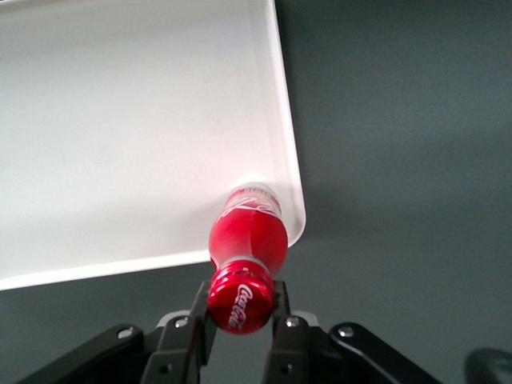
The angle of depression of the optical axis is 80 deg.
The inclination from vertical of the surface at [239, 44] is 90 deg.
